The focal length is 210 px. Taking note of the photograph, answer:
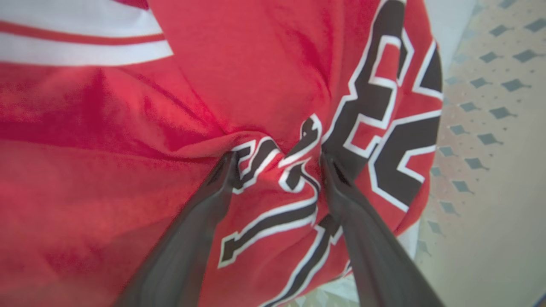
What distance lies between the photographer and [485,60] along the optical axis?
11.0cm

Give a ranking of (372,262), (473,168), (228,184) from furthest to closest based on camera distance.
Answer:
(473,168)
(228,184)
(372,262)

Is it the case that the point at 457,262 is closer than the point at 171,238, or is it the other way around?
the point at 171,238

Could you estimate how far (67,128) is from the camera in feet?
0.300

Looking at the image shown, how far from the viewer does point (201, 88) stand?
0.347 feet

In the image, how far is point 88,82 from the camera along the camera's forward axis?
0.098 metres

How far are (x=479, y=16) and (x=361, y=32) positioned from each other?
7.8 centimetres

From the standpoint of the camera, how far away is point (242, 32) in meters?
0.102

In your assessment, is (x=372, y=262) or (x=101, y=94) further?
(x=101, y=94)

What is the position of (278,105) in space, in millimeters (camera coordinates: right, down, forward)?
(3, -21, 105)

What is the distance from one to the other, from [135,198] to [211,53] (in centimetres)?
7.9

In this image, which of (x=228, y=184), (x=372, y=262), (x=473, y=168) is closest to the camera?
(x=372, y=262)

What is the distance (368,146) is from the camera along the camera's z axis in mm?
101

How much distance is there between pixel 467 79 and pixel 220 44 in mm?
142

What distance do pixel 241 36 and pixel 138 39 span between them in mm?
53

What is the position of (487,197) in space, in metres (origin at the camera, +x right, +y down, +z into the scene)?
(0.106, 0.025, 0.098)

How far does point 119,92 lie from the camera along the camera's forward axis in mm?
101

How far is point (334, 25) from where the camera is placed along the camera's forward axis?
0.103m

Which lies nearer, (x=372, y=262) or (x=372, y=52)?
(x=372, y=262)

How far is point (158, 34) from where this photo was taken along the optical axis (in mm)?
104

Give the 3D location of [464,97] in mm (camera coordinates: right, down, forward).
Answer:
(113, -29, 118)

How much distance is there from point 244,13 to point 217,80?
1.33 inches

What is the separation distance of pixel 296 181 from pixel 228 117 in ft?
0.155
